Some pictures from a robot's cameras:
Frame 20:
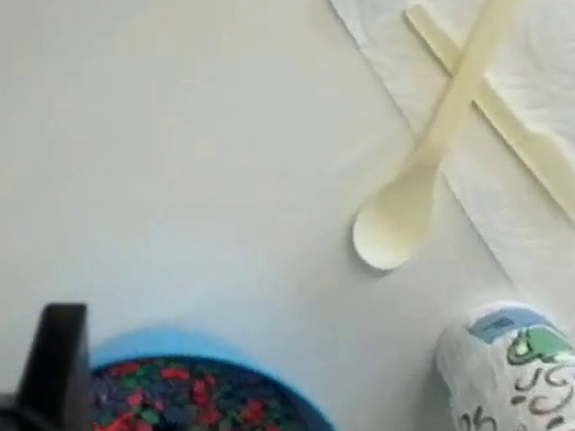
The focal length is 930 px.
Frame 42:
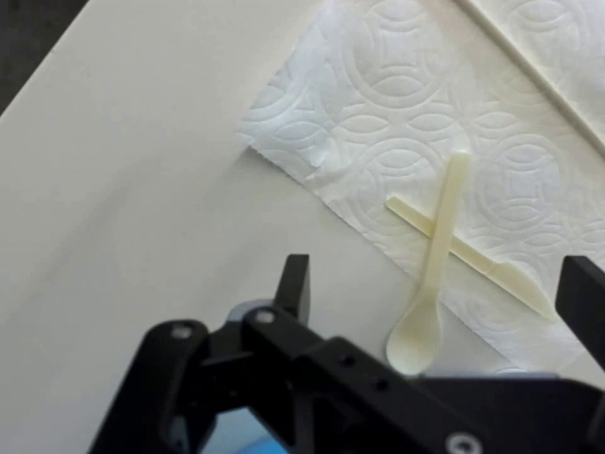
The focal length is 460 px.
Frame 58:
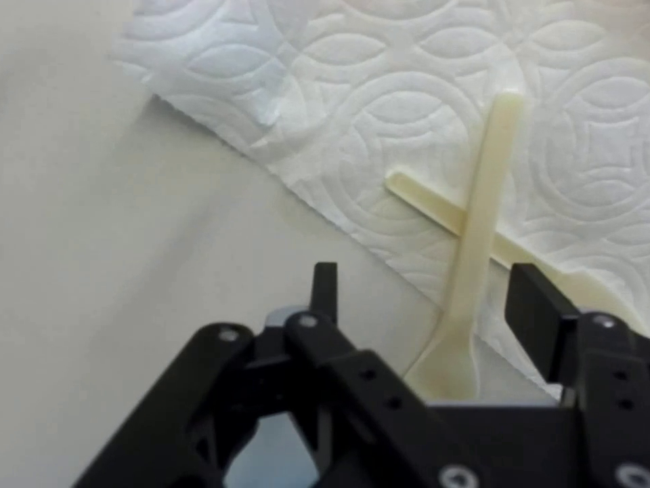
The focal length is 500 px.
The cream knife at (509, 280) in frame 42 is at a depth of 28.3 cm.
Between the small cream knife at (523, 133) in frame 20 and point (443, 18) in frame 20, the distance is 6.7 cm.
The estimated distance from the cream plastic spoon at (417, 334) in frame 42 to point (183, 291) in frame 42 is 14.8 cm.
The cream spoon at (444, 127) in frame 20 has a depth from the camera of 42.7 cm.
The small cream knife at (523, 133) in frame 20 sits 43.3 cm from the camera.
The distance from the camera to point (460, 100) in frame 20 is 42.2 cm.
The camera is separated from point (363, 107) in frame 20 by 41.8 cm.
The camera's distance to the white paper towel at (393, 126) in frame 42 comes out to 24.4 cm.
